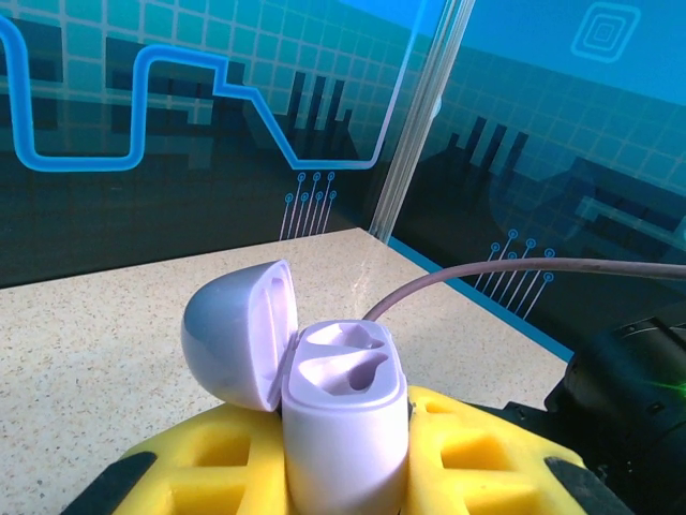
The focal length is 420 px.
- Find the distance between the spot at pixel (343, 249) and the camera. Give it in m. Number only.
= 0.820
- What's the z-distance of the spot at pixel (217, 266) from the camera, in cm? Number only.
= 65.0
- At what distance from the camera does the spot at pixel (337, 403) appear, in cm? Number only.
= 5.8
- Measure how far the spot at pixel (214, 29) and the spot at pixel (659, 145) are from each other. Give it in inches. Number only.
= 25.3
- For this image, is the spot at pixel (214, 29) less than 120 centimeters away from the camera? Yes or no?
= Yes
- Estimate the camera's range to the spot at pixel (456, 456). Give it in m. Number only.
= 0.067
